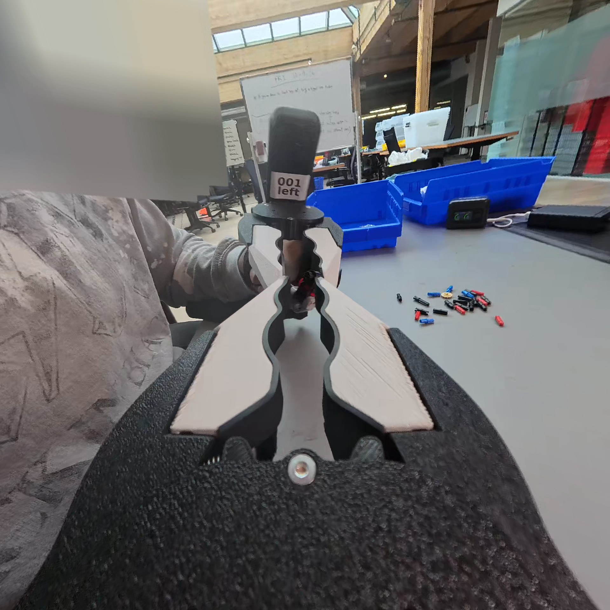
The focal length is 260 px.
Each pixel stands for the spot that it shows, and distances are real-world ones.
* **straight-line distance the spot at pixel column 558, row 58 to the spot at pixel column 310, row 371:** 243.0 inches
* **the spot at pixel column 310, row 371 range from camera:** 10.4 inches
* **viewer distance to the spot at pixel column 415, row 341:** 11.0 inches
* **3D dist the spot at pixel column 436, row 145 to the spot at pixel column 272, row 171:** 138.7 inches
